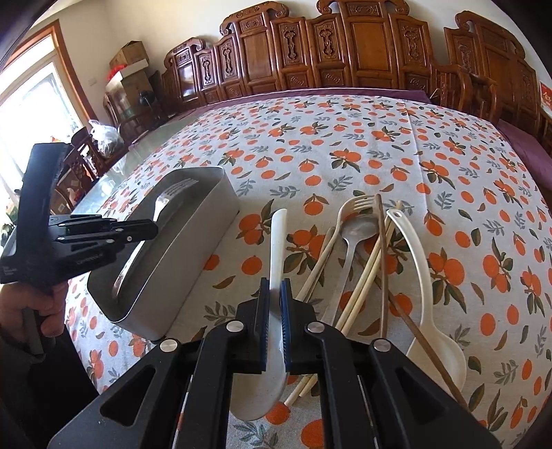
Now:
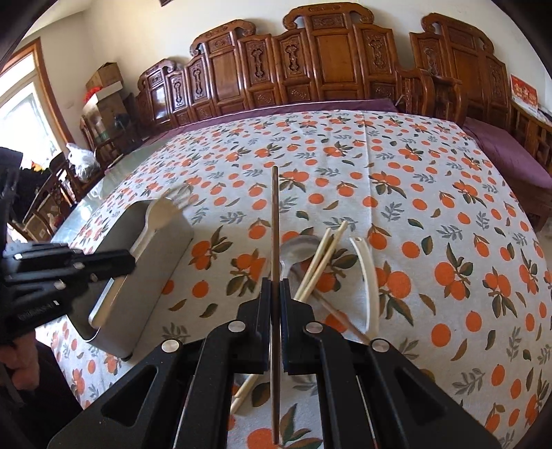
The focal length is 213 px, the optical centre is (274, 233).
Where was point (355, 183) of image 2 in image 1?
[407, 169]
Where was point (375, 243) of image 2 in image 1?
[432, 229]
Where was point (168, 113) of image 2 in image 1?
[196, 91]
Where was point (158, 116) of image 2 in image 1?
[185, 94]
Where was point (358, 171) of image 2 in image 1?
[409, 157]
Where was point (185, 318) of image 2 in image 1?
[233, 297]
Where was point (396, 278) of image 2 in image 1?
[451, 265]
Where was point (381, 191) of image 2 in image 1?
[432, 179]
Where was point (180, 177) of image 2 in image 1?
[218, 149]
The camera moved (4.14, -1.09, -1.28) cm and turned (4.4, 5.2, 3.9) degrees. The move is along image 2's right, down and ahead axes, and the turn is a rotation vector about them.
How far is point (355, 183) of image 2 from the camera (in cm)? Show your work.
Same point in image 1: (407, 169)
Lens distortion: too large to triangulate
Depth by eye ≈ 27.5 cm
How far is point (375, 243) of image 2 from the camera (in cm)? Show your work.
Same point in image 1: (432, 229)
Lens distortion: too large to triangulate
Depth by eye ≈ 20.3 cm
